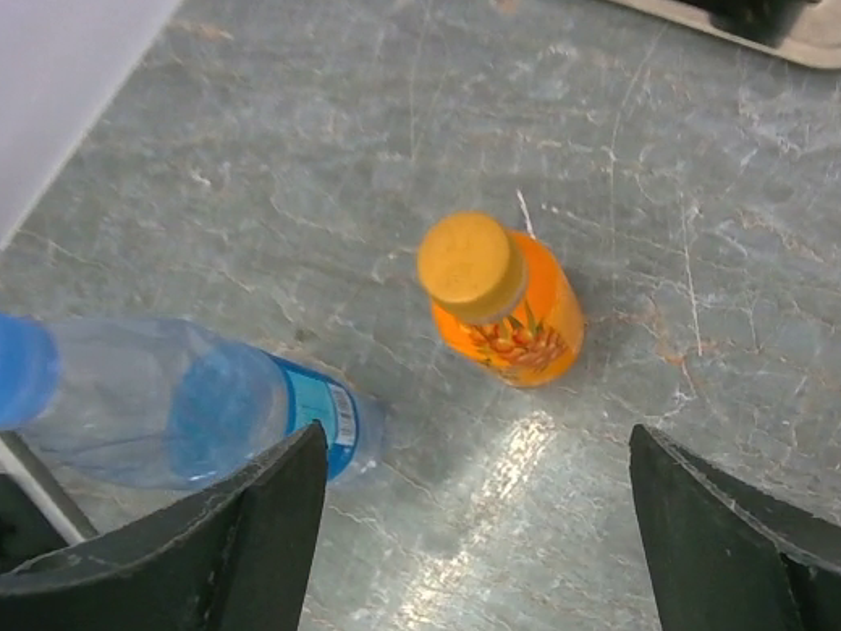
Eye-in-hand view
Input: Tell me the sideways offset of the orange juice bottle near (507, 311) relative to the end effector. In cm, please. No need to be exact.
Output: Right: 1 centimetre.
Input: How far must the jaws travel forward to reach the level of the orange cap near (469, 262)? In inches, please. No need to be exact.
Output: 4 inches.
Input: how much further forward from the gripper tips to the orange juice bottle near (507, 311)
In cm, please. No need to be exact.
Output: 10 centimetres.
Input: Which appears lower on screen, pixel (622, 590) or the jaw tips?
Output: Pixel (622, 590) is lower in the picture.
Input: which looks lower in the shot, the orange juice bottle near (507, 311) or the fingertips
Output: In the shot, the fingertips appear lower than the orange juice bottle near (507, 311).
